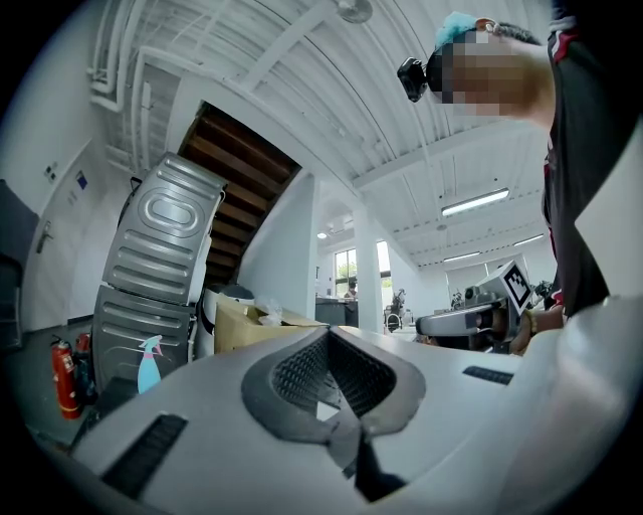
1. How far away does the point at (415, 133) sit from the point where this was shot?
About 1219 mm
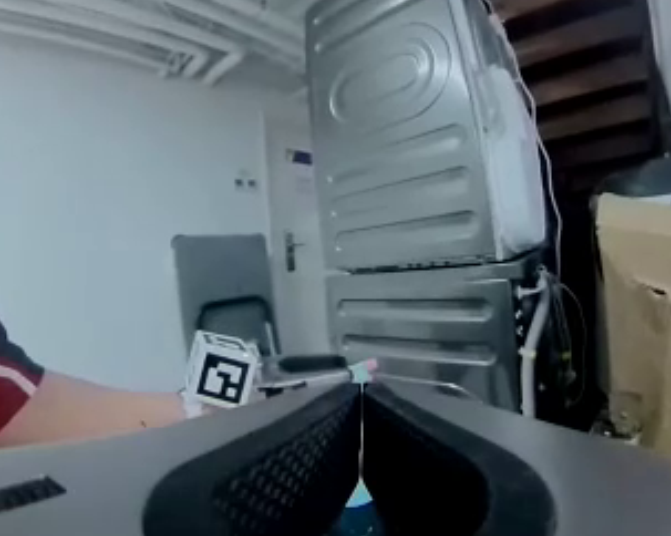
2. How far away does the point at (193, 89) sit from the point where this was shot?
About 2100 mm
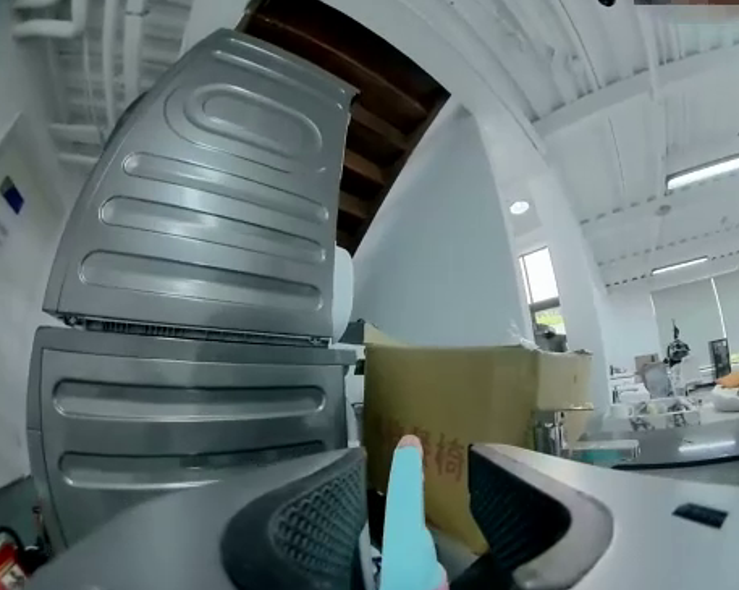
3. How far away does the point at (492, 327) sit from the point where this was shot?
About 991 mm
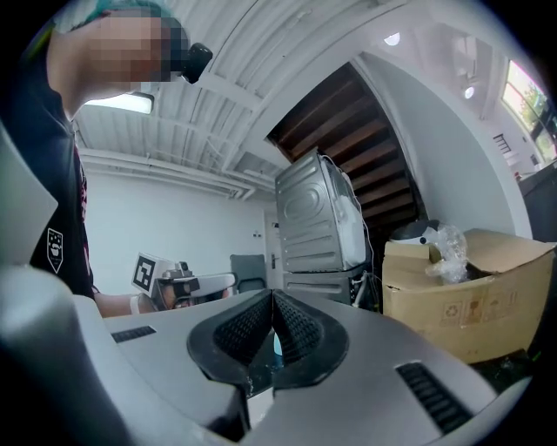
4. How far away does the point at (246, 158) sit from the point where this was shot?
About 2004 mm
